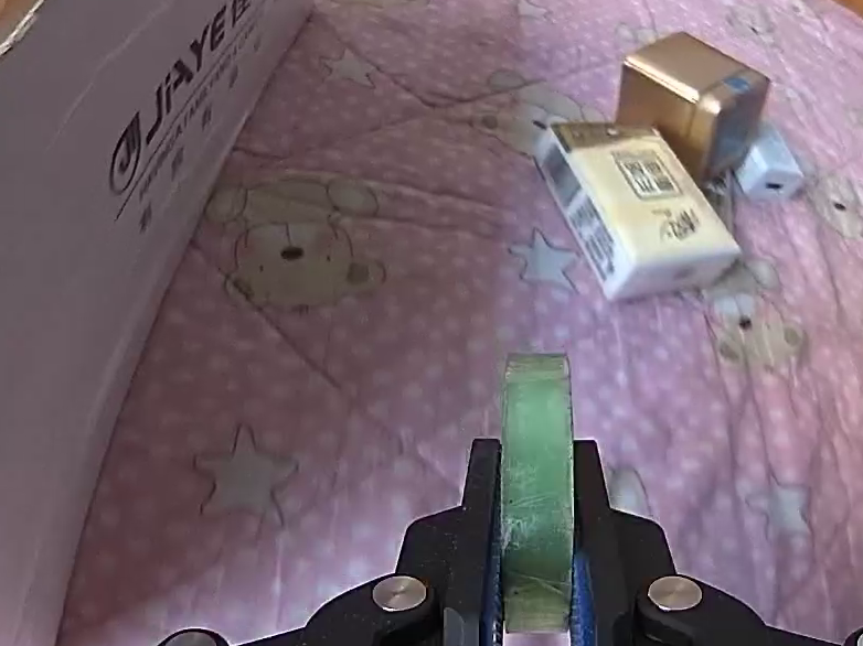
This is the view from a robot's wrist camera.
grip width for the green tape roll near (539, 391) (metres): 0.010
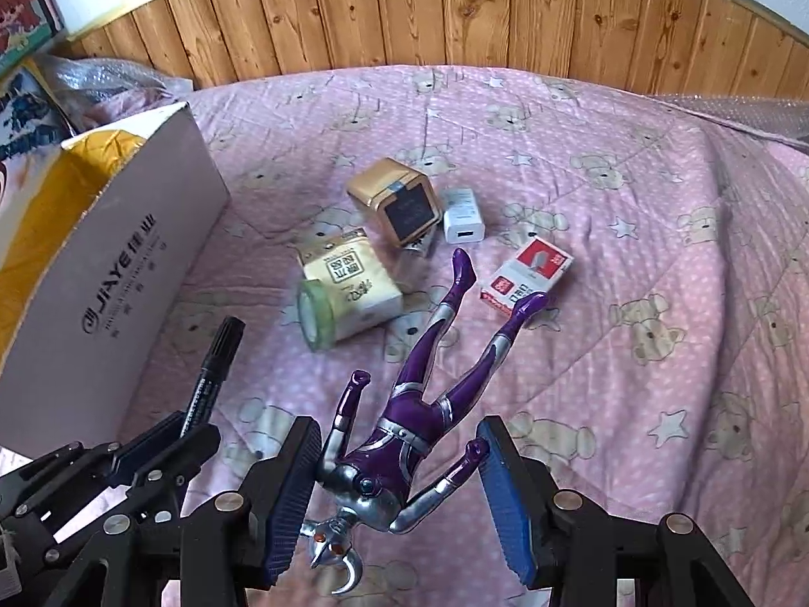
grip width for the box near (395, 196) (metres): 0.051
